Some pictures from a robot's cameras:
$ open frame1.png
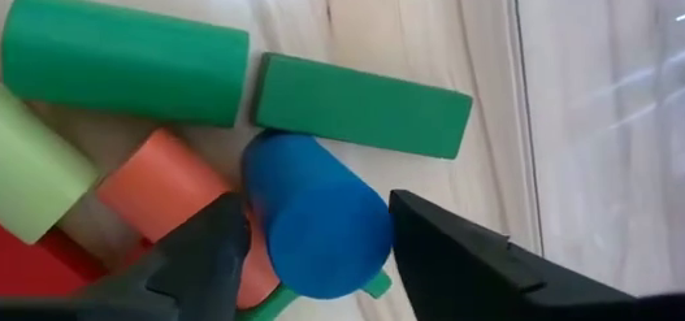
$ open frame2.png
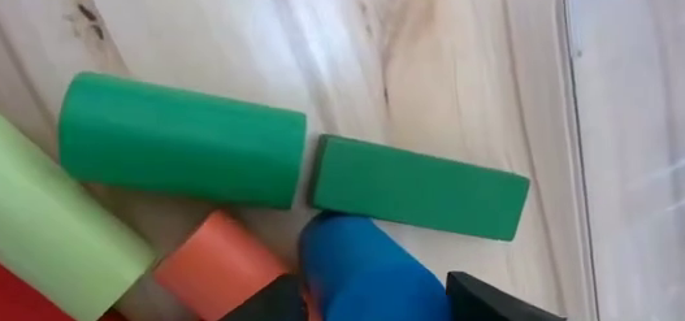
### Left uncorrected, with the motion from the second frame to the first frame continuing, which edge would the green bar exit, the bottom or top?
top

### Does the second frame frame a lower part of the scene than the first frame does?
no

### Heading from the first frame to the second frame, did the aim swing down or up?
up

